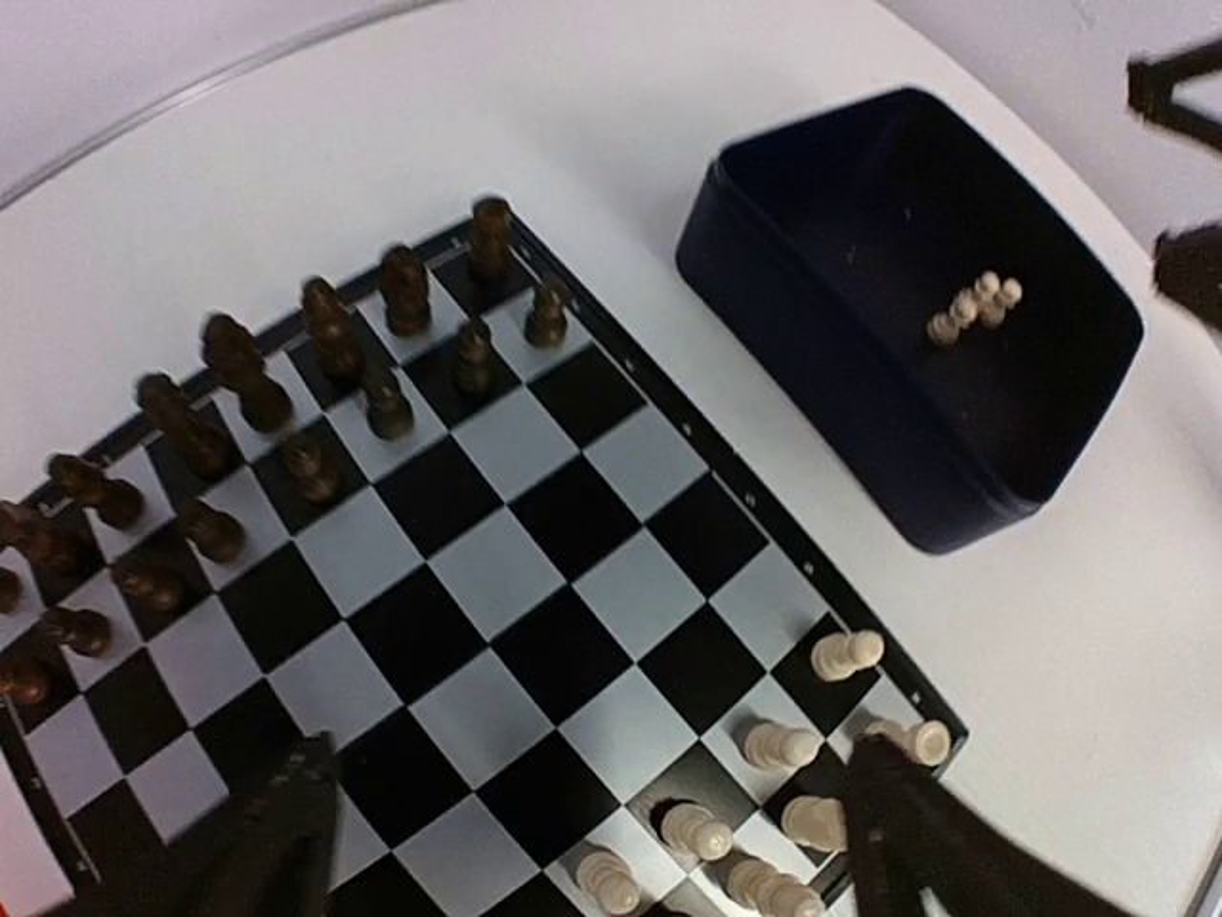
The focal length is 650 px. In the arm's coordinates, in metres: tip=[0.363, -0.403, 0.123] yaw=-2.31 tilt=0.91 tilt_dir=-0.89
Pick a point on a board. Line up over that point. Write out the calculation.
Board: at (545, 610)
Where the gripper would land: (533, 763)
Gap right in the image ≈ 0.002 m
Gap up in the image ≈ 0.047 m
Image right, in the arm's axes = (cos(yaw), sin(yaw)) = (cos(-2.31), sin(-2.31)) = (-0.674, -0.739)
Image up, in the arm's axes = (-sin(yaw), cos(yaw)) = (0.739, -0.674)
Move = gap right * image right + gap up * image up = 0.002 * (-0.674, -0.739) + 0.047 * (0.739, -0.674) = (0.033, -0.033) m
Goal = tip + move = (0.363, -0.403) + (0.033, -0.033) = (0.396, -0.436) m
Distance to move = sqrt(0.033^2 + (-0.033)^2) = 0.047 m
Lined up already (within 0.02 m)? 0.047 >= 0.02, so no
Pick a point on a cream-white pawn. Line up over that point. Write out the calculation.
Cream-white pawn: at (690, 826)
Where the gripper would land: (533, 763)
Gap right in the image ≈ 0.043 m
Gap up in the image ≈ -0.019 m
Image right, in the arm's axes = (cos(yaw), sin(yaw)) = (cos(-2.31), sin(-2.31)) = (-0.674, -0.739)
Image up, in the arm's axes = (-sin(yaw), cos(yaw)) = (0.739, -0.674)
Move = gap right * image right + gap up * image up = 0.043 * (-0.674, -0.739) + (-0.019) * (0.739, -0.674) = (-0.043, -0.019) m
Goal = tip + move = (0.363, -0.403) + (-0.043, -0.019) = (0.320, -0.422) m
Distance to move = sqrt((-0.043)^2 + (-0.019)^2) = 0.047 m
Lined up already (within 0.02 m)? 0.047 >= 0.02, so no
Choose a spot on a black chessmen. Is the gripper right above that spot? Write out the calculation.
Black chessmen: at (231, 352)
Where the gripper would land: (533, 763)
Gap right in the image ≈ -0.096 m
Gap up in the image ≈ 0.102 m
Image right, in the arm's axes = (cos(yaw), sin(yaw)) = (cos(-2.31), sin(-2.31)) = (-0.674, -0.739)
Image up, in the arm's axes = (-sin(yaw), cos(yaw)) = (0.739, -0.674)
Move = gap right * image right + gap up * image up = -0.096 * (-0.674, -0.739) + 0.102 * (0.739, -0.674) = (0.140, 0.002) m
Goal = tip + move = (0.363, -0.403) + (0.140, 0.002) = (0.503, -0.401) m
Distance to move = sqrt(0.140^2 + 0.002^2) = 0.140 m
Lined up (within 0.02 m)? 0.140 >= 0.02, so no
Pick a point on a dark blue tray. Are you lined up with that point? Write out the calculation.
Dark blue tray: at (842, 224)
Where the gripper would land: (533, 763)
Gap right in the image ≈ 0.149 m
Gap up in the image ≈ 0.244 m
Image right, in the arm's axes = (cos(yaw), sin(yaw)) = (cos(-2.31), sin(-2.31)) = (-0.674, -0.739)
Image up, in the arm's axes = (-sin(yaw), cos(yaw)) = (0.739, -0.674)
Move = gap right * image right + gap up * image up = 0.149 * (-0.674, -0.739) + 0.244 * (0.739, -0.674) = (0.080, -0.275) m
Goal = tip + move = (0.363, -0.403) + (0.080, -0.275) = (0.443, -0.678) m
Distance to move = sqrt(0.080^2 + (-0.275)^2) = 0.286 m
Lined up (within 0.02 m)? 0.286 >= 0.02, so no
